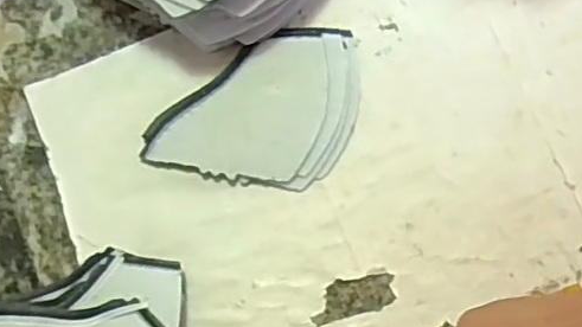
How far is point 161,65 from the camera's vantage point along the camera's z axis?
33.4cm

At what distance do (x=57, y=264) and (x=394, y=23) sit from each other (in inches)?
7.71

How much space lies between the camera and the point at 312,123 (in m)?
0.317

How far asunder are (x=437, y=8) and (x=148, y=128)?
153mm

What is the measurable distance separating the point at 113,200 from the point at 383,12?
15.9cm

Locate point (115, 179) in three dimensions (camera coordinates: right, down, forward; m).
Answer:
(-0.082, 0.007, 0.318)

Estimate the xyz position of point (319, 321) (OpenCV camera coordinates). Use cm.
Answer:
(1.2, 7.0, 30.3)

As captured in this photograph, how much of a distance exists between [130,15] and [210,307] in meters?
0.148

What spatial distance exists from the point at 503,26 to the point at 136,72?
0.180m

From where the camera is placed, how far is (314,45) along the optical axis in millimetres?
327

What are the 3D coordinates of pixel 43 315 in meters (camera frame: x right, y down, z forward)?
(-0.105, 0.064, 0.288)

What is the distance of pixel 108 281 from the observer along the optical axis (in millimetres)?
295

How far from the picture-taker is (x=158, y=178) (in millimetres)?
318

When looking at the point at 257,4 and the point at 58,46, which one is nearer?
the point at 257,4

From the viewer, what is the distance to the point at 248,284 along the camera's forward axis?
0.307 m

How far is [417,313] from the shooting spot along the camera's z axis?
0.993 ft

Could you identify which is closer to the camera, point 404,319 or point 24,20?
point 404,319

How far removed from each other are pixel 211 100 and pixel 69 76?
72mm

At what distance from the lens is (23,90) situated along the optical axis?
1.082ft

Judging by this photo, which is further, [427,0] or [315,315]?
[427,0]

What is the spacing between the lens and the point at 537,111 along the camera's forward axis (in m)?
0.327
